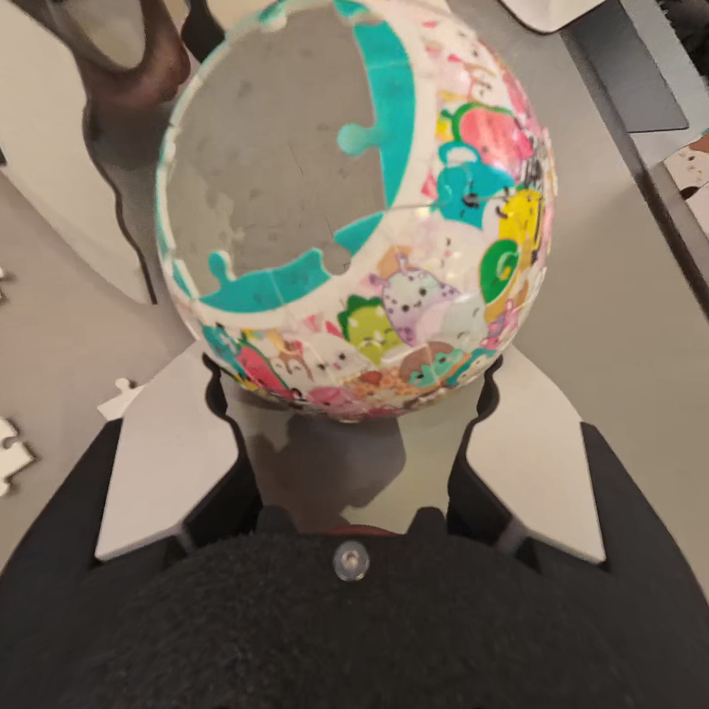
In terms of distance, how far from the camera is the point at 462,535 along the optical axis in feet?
0.533

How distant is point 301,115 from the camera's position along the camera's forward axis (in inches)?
2.37

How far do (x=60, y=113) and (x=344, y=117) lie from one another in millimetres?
100

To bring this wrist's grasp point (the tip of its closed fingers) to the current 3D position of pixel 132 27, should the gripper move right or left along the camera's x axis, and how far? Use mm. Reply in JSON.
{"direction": "left", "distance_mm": 85}

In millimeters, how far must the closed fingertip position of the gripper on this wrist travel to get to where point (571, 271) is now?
199

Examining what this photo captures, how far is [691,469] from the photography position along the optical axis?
0.210 m

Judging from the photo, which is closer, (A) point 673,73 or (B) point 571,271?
(B) point 571,271

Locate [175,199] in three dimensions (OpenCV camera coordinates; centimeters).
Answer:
(-4.4, -3.8, 7.3)

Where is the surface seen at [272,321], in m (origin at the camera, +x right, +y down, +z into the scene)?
(-0.018, -0.007, 0.067)

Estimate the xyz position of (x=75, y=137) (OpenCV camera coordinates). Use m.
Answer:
(-0.089, -0.069, 0.095)

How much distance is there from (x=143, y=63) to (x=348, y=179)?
0.149m

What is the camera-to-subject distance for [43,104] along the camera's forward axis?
8.9cm

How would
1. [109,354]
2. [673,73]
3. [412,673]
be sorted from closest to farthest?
[412,673] → [109,354] → [673,73]

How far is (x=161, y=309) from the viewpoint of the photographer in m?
0.162

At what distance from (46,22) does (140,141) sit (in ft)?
0.360

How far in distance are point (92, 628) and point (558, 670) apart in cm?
6.6

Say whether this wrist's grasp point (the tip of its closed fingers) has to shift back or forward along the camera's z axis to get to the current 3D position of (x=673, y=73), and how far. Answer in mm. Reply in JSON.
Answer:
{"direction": "forward", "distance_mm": 184}

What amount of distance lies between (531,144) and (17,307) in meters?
0.223

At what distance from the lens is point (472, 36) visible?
6.4 centimetres

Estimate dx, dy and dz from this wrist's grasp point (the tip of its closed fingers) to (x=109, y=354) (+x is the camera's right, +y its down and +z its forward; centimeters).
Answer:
(-12.5, 0.9, 0.9)

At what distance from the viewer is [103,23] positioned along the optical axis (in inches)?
4.31

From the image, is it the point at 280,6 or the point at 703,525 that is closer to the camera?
the point at 280,6

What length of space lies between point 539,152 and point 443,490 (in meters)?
0.163

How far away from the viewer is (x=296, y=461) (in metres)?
0.159

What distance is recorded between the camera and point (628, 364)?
8.70 inches

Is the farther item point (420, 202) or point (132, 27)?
point (132, 27)

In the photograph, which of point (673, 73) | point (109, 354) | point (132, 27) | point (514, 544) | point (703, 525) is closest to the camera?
point (514, 544)
